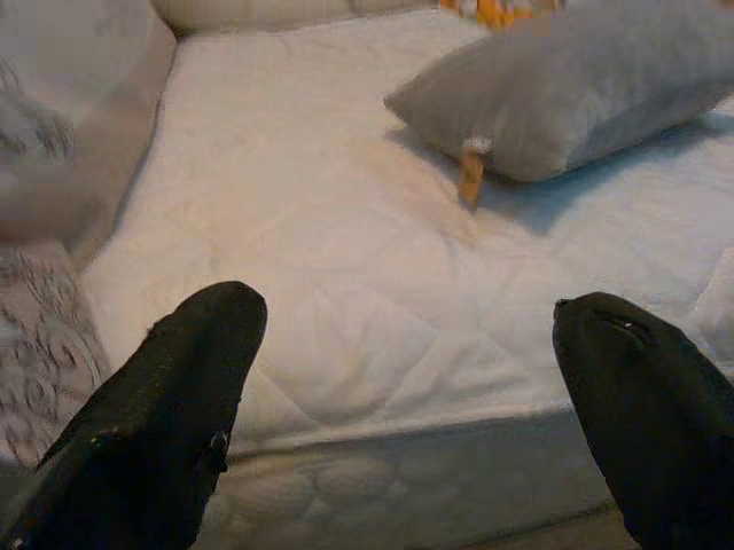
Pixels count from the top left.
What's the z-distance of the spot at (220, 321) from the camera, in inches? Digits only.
3.2
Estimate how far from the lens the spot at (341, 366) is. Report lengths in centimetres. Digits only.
37.4
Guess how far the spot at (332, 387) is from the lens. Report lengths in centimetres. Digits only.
36.8
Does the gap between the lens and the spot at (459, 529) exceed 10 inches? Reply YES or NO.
YES
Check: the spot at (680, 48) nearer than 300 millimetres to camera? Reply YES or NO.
NO
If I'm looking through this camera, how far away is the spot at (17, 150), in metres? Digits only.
0.390
